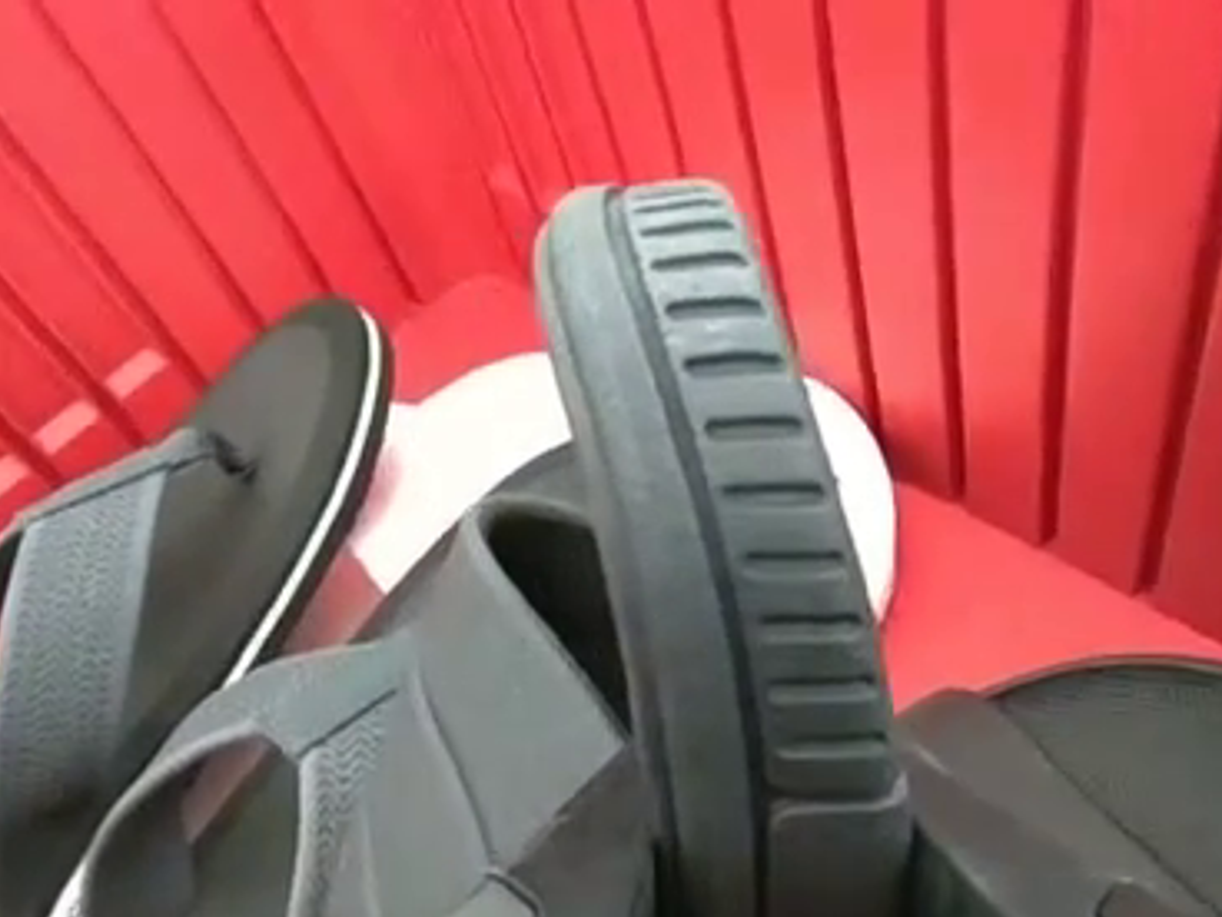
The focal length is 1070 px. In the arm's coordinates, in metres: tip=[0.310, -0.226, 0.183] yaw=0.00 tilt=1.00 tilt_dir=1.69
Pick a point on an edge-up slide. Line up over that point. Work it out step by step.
Edge-up slide: pixel (722, 599)
Where the gripper would land: (763, 786)
Gap right in the image: about 0.001 m
Gap up in the image: about -0.004 m
Image right, in the arm's axes = (cos(yaw), sin(yaw)) = (cos(0.00), sin(0.00)) = (1.000, 0.000)
Image up, in the arm's axes = (-sin(yaw), cos(yaw)) = (0.000, 1.000)
Move = gap right * image right + gap up * image up = 0.001 * (1.000, 0.000) + (-0.004) * (0.000, 1.000) = (0.001, -0.004) m
Goal = tip + move = (0.310, -0.226) + (0.001, -0.004) = (0.311, -0.230) m
Distance to move = sqrt(0.001^2 + (-0.004)^2) = 0.004 m
Lined up before the move (within 0.02 m)? 0.004 < 0.02, so yes
